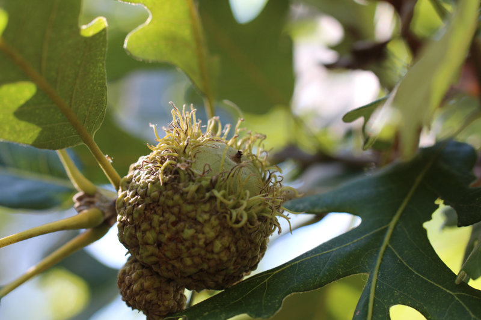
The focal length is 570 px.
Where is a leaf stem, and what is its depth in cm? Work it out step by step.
Position in the image: (76, 174)
Edge pixels: (57, 150), (92, 195)
Span in the image = √((92 − 57)² + (195 − 150)²) = 57 px
True span ≈ 1.4 cm
Distance from the camera = focal length × true span / span in the image = 570 × 1.4 / 57 = 14.0 cm
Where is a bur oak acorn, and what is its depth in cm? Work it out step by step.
Position in the image: (201, 204)
Edge pixels: (172, 278), (240, 119)
Span in the image = √((240 − 172)² + (278 − 119)²) = 173 px
True span ≈ 3.6 cm
Distance from the camera = focal length × true span / span in the image = 570 × 3.6 / 173 = 11.9 cm
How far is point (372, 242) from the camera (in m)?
0.133
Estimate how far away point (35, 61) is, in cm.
11.3
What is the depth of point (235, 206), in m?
0.120
